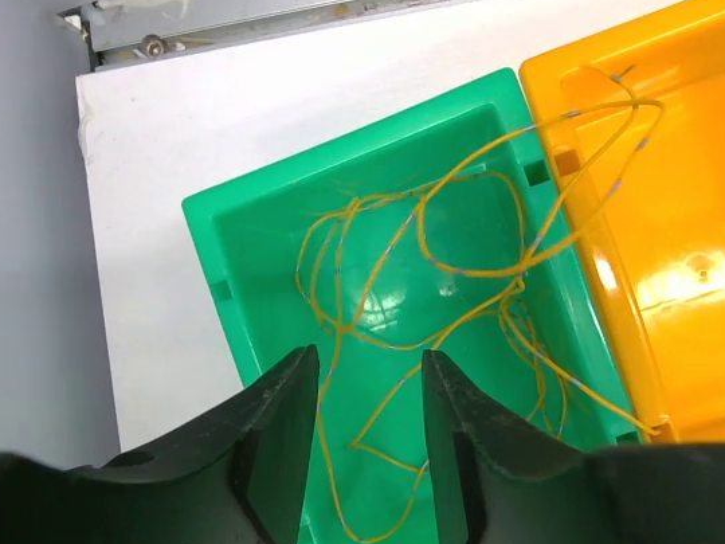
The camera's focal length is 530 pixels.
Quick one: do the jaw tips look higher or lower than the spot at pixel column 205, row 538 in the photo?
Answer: Higher.
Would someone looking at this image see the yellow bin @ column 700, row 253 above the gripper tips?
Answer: Yes.
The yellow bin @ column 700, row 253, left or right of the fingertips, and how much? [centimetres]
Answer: Right: 13.8 centimetres.
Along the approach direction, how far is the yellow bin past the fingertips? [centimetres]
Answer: 7.2 centimetres.
